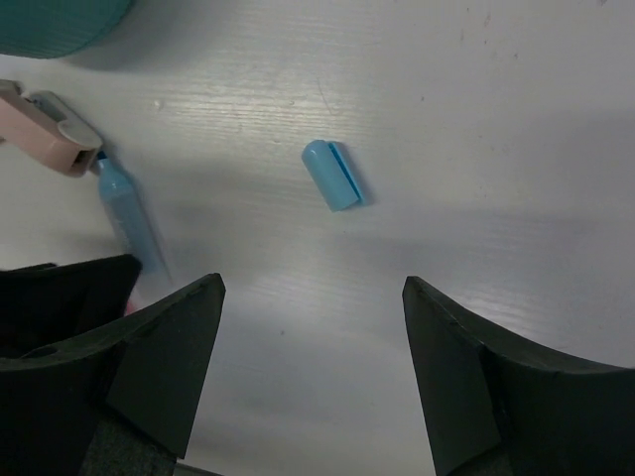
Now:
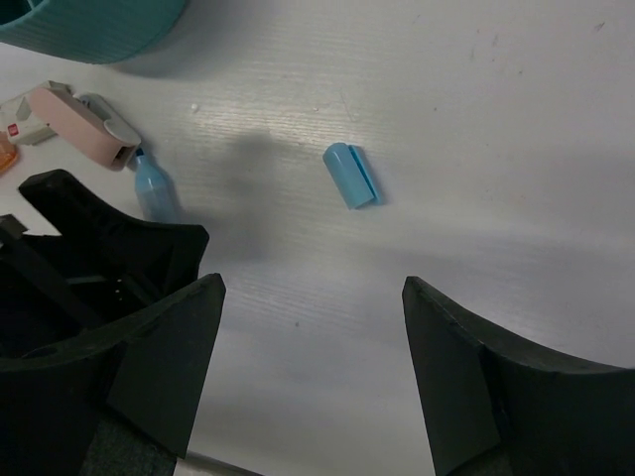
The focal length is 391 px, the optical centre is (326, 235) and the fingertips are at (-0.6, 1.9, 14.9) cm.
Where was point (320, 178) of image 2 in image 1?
[299, 179]
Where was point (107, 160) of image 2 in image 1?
[65, 165]
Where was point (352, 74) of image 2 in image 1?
[330, 62]
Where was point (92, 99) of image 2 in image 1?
[44, 98]
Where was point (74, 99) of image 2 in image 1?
[23, 99]
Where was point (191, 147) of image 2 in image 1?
[158, 147]
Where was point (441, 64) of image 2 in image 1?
[427, 48]
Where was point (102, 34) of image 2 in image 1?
[44, 26]
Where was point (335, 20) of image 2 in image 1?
[309, 1]
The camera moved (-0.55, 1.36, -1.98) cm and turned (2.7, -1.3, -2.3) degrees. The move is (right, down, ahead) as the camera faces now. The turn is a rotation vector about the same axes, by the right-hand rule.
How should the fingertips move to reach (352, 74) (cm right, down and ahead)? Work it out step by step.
Same point in image 1: (330, 62)
Lens distortion: small
Corrected for the turn = (330, 62) rotated by (-2.7, 1.3, 2.3) degrees = (345, 84)
Shift in y = 84 - 74 = 10 px
Pixels from centre = 84 - 235 = -151 px
Depth = (focal length · move down - pixels from centre · move ahead) / shift = (391 · 1.36 - (-151) · (-1.98)) / 10 = (531.76 - 298.98) / 10 = 232.78 / 10 = 23.3 cm
Right of the camera = (x - centre x) · depth / focal length = (352 - 326) · 23.3 / 391 = 1.5 cm
Down from the camera = (y - centre y) · depth / focal length = (74 - 235) · 23.3 / 391 = -9.6 cm
Offset = (right, down, depth) - fingertips = (1.5, -9.6, 23.3) - (-0.6, 1.9, 14.9) = (2.1, -11.5, 8.4) cm
Would closing now pinch that exact spot? no
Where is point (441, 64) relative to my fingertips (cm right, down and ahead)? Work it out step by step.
Same point in image 1: (427, 48)
Lens distortion: small
Corrected for the turn = (427, 48) rotated by (-2.7, 1.3, 2.3) degrees = (441, 73)
Shift in y = 73 - 64 = 9 px, too small to triangulate
Depth ≈ 22.6 cm
Right of the camera = (x - centre x) · depth / focal length = (441 - 326) · 22.6 / 391 = 6.6 cm
Down from the camera = (y - centre y) · depth / focal length = (64 - 235) · 22.6 / 391 = -9.9 cm
Offset = (right, down, depth) - fingertips = (6.6, -9.9, 22.6) - (-0.6, 1.9, 14.9) = (7.2, -11.8, 7.7) cm
Would closing now pinch that exact spot? no
